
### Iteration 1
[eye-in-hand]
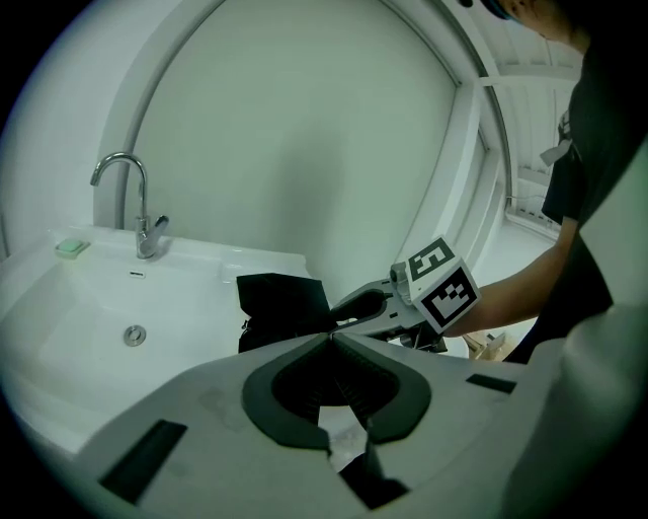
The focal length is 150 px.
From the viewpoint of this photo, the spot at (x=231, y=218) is 524 millimetres away.
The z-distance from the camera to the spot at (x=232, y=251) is 442 millimetres.
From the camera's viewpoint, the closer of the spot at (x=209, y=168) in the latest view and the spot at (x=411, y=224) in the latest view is the spot at (x=209, y=168) in the latest view.
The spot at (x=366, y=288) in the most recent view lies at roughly 237 millimetres from the camera.

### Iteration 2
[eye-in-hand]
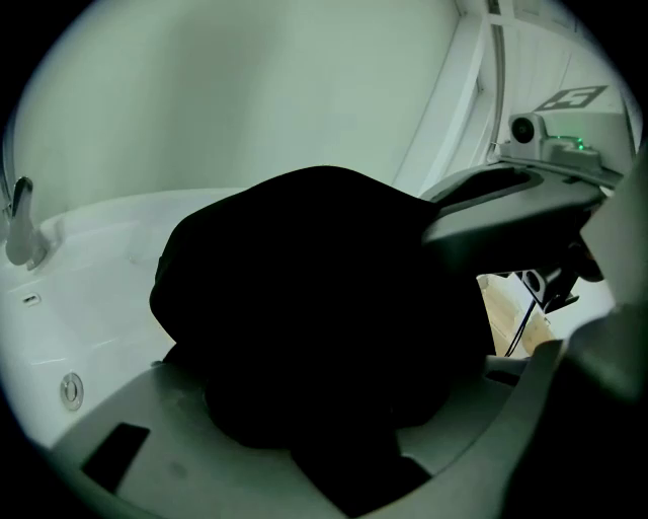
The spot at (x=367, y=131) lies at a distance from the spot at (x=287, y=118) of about 360 millimetres.
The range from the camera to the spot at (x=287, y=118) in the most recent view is 337 millimetres.
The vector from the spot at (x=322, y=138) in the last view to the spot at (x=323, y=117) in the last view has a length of 71 millimetres.
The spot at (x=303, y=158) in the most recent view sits 457 millimetres from the camera.
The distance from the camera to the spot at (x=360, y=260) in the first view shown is 947 millimetres.
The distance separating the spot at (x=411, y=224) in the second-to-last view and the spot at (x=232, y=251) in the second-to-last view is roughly 1116 millimetres.
